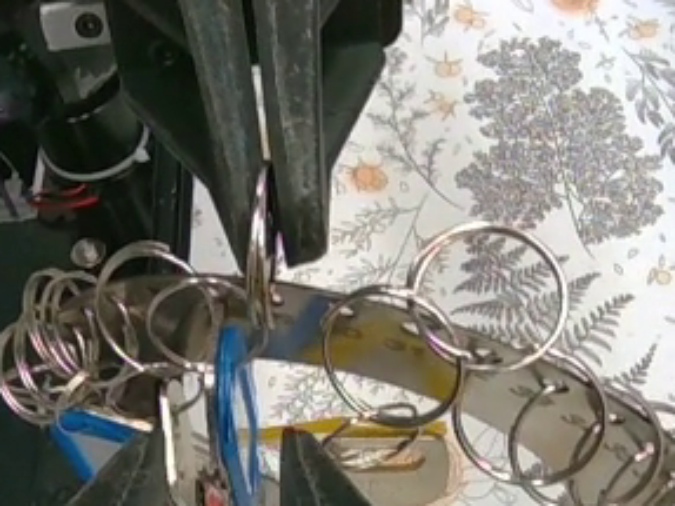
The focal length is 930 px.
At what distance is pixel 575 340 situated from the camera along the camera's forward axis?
0.463 metres

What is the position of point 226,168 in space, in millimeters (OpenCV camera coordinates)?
(-16, -12, 136)

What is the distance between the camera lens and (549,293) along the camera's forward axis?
0.479 metres

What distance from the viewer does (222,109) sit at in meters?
0.137

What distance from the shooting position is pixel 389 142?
0.543 meters

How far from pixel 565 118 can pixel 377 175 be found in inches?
4.37

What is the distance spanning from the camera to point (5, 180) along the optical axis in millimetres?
543

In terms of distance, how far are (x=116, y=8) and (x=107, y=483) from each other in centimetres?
10.6

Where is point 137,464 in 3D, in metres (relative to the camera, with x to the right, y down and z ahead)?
(-0.026, 0.028, 0.118)

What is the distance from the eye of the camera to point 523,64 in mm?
570

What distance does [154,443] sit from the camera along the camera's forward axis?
13.0 centimetres

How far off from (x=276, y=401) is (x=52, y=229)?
0.567ft

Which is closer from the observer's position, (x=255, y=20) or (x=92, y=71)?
(x=255, y=20)

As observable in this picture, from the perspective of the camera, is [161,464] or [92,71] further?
[92,71]

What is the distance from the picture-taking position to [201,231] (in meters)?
0.515

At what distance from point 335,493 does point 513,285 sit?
383 millimetres

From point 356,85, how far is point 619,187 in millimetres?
361

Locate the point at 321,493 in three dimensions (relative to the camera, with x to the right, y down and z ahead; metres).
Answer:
(-0.002, 0.029, 0.110)

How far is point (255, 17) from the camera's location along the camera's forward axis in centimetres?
14.0

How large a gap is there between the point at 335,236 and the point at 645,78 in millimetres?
204
